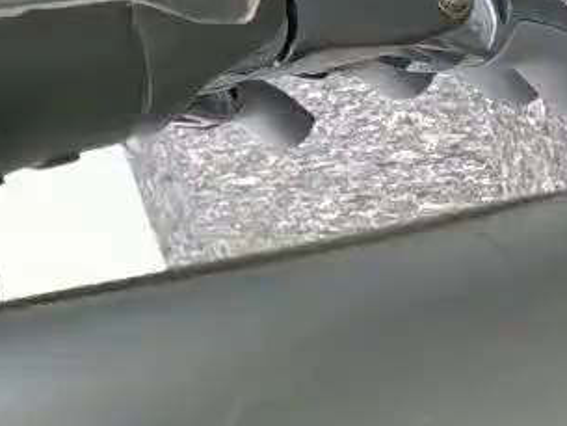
**With the spot at x=376, y=166 as zero, what's the depth of the spot at x=110, y=181, in inches? Number only.**
12

**What distance separates the spot at x=268, y=203 from the camera, in inches? Number only.**
38

**need distance the spot at x=110, y=181 to the spot at x=376, y=166
Report lengths in inches. Number only.**
18

**Depth reading at the spot at x=499, y=134, in inches? Number only.**
28

**Give me the depth of the spot at x=497, y=147. Report lengths in inches. Number only.**
28

**So how far away from us is the spot at x=264, y=201 in this picture, in inches? Number only.**
38

**Please estimate how far the spot at x=499, y=134 lies from the spot at x=541, y=119. Report lengths in inches. Number only.**
2

